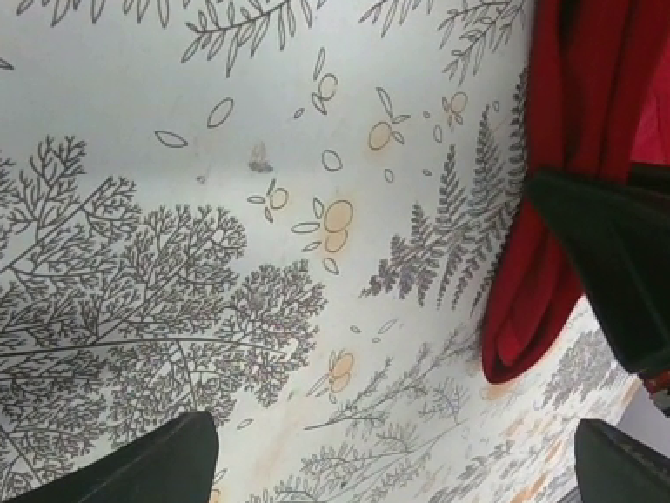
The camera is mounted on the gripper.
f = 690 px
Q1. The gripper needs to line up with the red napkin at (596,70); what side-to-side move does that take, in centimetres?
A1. 6.2 cm to the right

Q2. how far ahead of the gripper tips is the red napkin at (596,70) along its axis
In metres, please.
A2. 0.119 m

